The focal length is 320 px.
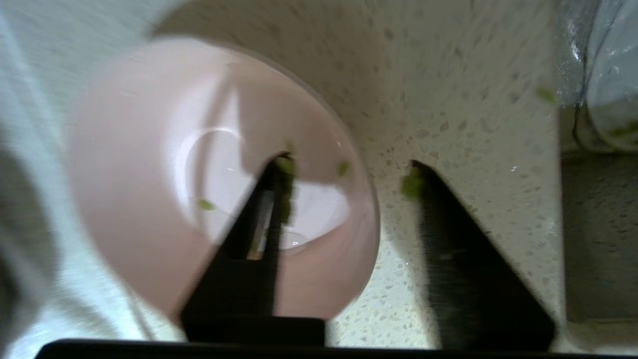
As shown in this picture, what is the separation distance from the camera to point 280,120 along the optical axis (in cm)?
15.5

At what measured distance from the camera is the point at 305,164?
0.157 meters

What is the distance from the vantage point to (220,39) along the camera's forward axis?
0.499 feet

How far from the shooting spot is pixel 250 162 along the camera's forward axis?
164 mm

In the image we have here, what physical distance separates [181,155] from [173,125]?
0.055 ft

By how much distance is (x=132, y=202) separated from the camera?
163 mm

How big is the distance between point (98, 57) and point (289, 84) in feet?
0.327

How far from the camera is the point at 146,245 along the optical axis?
0.549 feet

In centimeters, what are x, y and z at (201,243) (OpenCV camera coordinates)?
(-6.6, 3.6, 18.0)

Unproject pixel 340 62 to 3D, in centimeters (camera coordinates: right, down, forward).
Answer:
(1.0, -5.3, 14.9)

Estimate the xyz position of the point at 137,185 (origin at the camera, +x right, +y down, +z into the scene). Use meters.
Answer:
(-0.093, 0.004, 0.163)

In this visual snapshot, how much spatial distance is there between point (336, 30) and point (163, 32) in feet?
0.275

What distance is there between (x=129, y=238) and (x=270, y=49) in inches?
4.62

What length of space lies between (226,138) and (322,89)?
0.054 m

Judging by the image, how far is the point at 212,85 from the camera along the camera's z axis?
0.496 feet

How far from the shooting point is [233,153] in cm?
16.5

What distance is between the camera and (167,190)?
17.4 cm

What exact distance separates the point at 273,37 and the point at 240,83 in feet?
0.086
